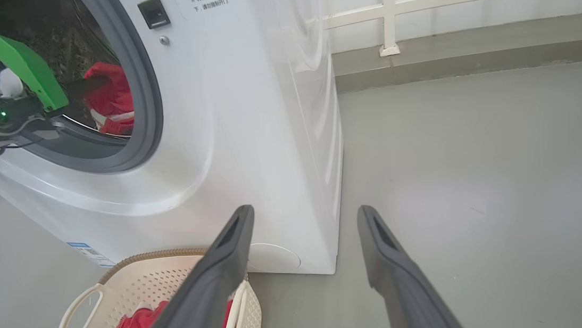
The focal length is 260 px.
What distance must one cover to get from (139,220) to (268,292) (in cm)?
25.6

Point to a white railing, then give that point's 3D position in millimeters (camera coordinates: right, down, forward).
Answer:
(388, 16), at (329, -500, 879)

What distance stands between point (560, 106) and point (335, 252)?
0.716m

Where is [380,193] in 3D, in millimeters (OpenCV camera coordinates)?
(202, 65, 588)

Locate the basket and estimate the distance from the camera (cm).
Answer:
[133, 259], 46.1 cm

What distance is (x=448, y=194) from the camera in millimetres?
535

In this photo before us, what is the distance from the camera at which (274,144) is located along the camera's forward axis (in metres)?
0.273

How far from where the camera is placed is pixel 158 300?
492 mm

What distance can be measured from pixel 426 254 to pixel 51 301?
2.786ft

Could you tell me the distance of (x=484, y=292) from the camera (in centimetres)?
38.0

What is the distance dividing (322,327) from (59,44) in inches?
27.91

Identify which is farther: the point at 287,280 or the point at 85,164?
the point at 287,280

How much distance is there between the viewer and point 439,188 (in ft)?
1.809

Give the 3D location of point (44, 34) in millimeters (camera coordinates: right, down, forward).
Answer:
(-458, -240, 476)

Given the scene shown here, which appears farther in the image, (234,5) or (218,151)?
(218,151)

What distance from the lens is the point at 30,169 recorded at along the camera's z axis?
0.413m

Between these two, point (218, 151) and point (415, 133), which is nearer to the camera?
point (218, 151)

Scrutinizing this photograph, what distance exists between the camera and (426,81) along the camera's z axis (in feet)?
2.989

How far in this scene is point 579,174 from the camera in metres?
0.479
